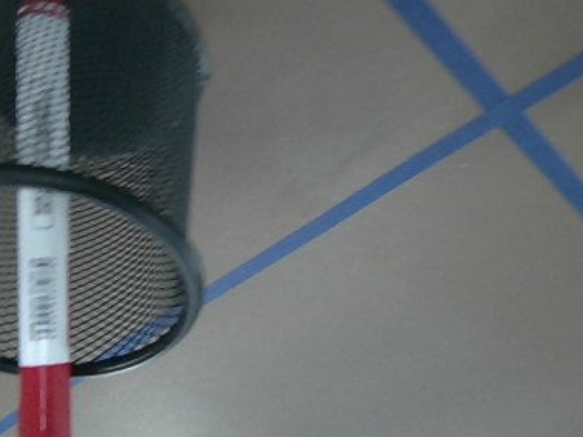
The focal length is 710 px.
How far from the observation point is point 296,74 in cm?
27.3

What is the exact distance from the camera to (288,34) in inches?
10.22

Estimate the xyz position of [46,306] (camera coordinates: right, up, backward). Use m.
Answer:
(-0.070, -0.025, -0.198)

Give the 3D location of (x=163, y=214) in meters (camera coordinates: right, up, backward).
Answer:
(-0.035, 0.001, -0.195)

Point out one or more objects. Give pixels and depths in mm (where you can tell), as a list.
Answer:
- black mesh cup (142, 94)
- red pen (39, 246): 196 mm

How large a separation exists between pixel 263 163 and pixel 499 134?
97 millimetres

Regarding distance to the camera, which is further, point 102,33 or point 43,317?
point 102,33

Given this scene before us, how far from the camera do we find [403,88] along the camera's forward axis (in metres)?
0.28

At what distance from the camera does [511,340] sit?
422mm

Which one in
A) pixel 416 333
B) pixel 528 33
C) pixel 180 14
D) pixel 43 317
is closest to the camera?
pixel 43 317

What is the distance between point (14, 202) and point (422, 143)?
0.539 feet

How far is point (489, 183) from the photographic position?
0.32 m

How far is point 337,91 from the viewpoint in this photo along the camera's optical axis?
0.921ft

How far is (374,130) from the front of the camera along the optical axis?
29.7 cm

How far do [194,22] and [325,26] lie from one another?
0.05 meters

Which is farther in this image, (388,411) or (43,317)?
(388,411)

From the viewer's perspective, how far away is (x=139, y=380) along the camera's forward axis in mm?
442

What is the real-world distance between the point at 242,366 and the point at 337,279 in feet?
0.33
